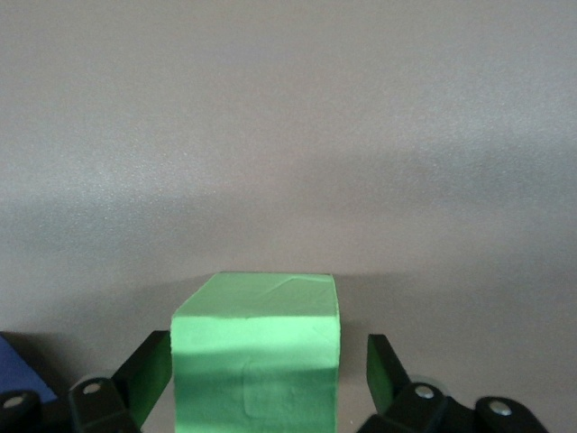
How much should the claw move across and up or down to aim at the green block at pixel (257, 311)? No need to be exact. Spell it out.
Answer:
Left zero centimetres; up three centimetres.
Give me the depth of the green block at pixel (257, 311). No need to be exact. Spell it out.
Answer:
Thirteen centimetres.
